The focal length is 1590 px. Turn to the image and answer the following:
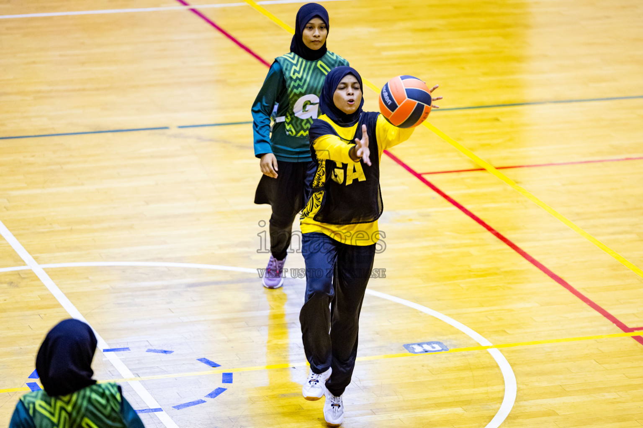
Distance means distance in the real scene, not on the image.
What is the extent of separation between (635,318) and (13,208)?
5.71 m

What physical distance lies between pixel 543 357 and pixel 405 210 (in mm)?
4266

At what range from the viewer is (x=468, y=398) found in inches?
363

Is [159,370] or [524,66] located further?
[524,66]

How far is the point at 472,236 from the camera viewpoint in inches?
522

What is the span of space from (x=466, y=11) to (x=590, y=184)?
38.4ft

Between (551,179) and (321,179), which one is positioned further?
(551,179)

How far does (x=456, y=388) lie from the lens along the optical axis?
30.9 ft

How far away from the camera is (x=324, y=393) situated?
891cm

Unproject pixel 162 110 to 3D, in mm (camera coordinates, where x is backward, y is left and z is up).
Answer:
(-18281, 1832, 1187)

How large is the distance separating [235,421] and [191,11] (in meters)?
17.6

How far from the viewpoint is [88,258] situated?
12375 millimetres

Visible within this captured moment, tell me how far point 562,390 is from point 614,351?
94cm

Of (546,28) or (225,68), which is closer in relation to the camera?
(225,68)

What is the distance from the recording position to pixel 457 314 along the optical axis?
11055mm

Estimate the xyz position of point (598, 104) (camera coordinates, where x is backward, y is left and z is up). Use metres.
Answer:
(-19.03, -3.32, 1.31)

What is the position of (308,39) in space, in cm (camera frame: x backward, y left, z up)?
(-1004, 8, 110)

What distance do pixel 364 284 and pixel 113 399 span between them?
3.25m

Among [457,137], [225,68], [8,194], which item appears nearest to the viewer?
[8,194]

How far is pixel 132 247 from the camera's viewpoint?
41.7 feet

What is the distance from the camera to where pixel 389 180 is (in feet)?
50.3

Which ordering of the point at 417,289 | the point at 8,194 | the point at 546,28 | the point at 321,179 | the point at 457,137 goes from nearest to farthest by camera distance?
the point at 321,179
the point at 417,289
the point at 8,194
the point at 457,137
the point at 546,28

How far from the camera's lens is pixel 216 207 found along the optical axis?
14125 mm
